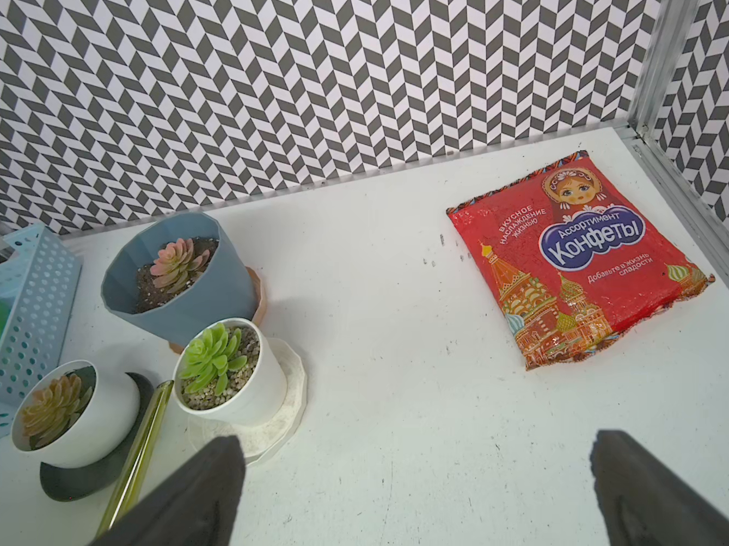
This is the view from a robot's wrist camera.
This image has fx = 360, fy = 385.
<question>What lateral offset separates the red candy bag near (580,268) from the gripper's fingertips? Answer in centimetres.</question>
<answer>Right 20.1 centimetres</answer>
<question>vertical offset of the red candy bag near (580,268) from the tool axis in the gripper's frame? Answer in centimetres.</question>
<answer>Down 12.5 centimetres</answer>
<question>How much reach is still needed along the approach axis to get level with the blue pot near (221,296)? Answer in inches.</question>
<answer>Roughly 11.4 inches</answer>
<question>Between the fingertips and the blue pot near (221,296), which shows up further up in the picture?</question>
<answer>The blue pot near (221,296)</answer>
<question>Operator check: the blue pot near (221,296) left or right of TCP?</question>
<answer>Left</answer>
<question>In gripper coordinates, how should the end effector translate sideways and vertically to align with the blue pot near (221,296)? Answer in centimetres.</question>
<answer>Left 21.0 centimetres; down 16.2 centimetres</answer>
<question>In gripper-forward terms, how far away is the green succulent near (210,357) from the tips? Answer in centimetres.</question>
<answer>Roughly 20.4 centimetres</answer>
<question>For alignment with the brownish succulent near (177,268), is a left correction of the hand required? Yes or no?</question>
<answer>Yes</answer>
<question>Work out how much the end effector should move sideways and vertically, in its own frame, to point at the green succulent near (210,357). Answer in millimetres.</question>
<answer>Left 184 millimetres; down 167 millimetres</answer>
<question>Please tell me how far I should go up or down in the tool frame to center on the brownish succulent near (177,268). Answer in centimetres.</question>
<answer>Down 13.3 centimetres</answer>
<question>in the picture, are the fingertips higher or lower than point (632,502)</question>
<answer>Higher</answer>
